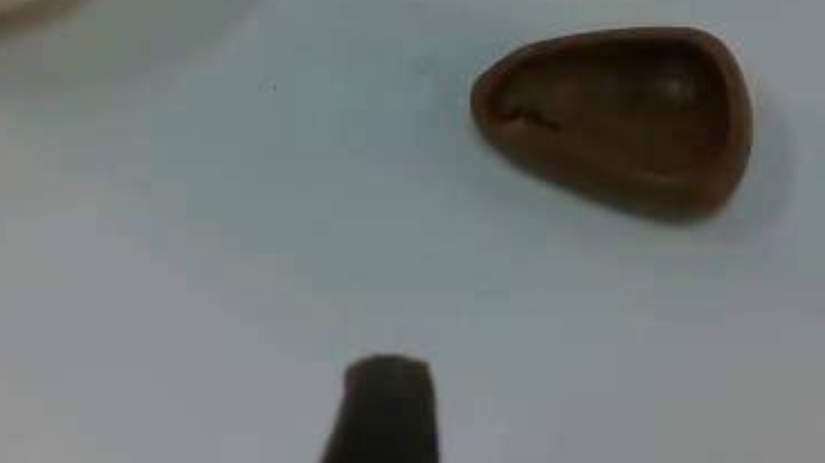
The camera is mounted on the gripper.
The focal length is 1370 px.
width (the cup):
63 millimeters.
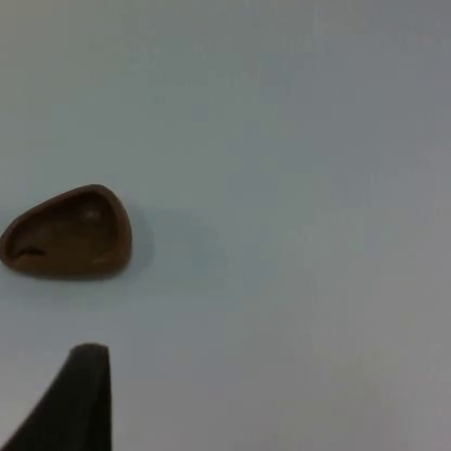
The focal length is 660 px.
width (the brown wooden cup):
65 millimeters.
